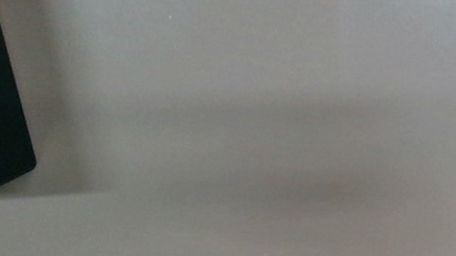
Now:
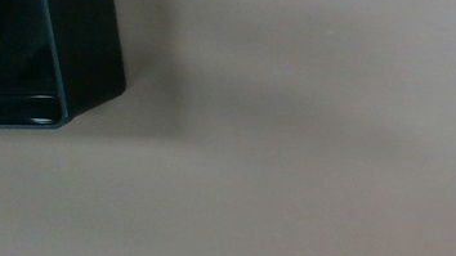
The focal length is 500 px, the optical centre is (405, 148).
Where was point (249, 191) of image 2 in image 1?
[160, 160]
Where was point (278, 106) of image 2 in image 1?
[157, 86]
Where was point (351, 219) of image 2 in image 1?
[242, 157]
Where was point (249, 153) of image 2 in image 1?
[149, 130]
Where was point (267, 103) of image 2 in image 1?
[148, 87]
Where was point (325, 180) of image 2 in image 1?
[212, 133]
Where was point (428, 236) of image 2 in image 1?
[305, 151]
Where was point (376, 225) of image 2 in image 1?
[263, 156]
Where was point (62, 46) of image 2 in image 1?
out of view
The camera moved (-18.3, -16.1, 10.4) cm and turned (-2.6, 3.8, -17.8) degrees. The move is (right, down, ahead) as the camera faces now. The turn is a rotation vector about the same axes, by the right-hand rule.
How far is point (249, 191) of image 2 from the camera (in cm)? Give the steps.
Same point in image 1: (160, 160)
Lens distortion: small
With the camera's turn undone = (160, 160) rotated by (2.6, -3.8, 17.8) degrees = (129, 54)
Disparity in y = 54 - 191 = -137 px
Pixels from centre = 54 - 148 = -94 px
Depth = (focal length * move down - pixels from centre * move ahead) / disparity = (500 * (-16.1) - (-94) * 10.4) / (-137) = (-8050 - (-977.6)) / (-137) = -7072.4 / (-137) = 51.6 cm
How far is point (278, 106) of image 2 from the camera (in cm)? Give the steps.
Same point in image 1: (157, 86)
Lens distortion: small
With the camera's turn undone = (157, 86) rotated by (2.6, -3.8, 17.8) degrees = (148, -21)
Disparity in x = 148 - 278 = -130 px
Pixels from centre = 148 - 405 = -257 px
Depth = (focal length * move right - pixels from centre * move ahead) / disparity = (500 * (-18.3) - (-257) * 10.4) / (-130) = (-9150 - (-2672.8)) / (-130) = -6477.2 / (-130) = 49.8 cm
